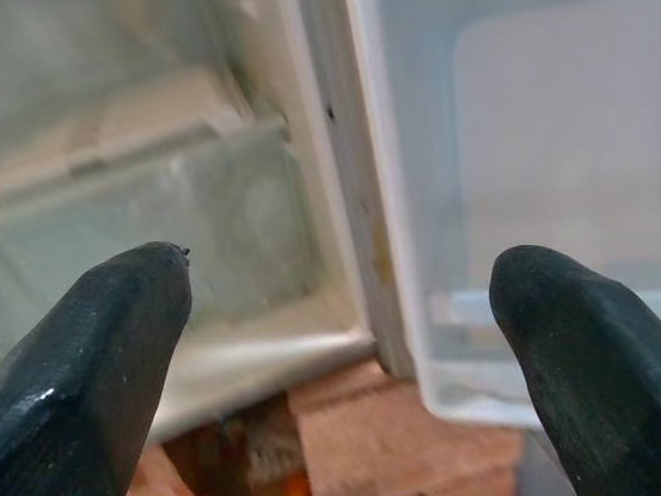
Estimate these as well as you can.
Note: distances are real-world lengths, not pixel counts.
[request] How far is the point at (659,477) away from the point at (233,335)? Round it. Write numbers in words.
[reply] Fifty-three centimetres.
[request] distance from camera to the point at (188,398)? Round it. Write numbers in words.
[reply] Fifty centimetres.
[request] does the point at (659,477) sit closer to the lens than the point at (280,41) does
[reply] Yes.
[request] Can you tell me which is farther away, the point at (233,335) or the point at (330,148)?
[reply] The point at (233,335).
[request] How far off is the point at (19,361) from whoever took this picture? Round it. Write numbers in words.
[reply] Six centimetres.
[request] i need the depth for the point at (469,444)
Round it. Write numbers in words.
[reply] Forty-eight centimetres.
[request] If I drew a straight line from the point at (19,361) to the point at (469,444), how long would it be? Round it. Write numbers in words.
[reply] Forty-nine centimetres.
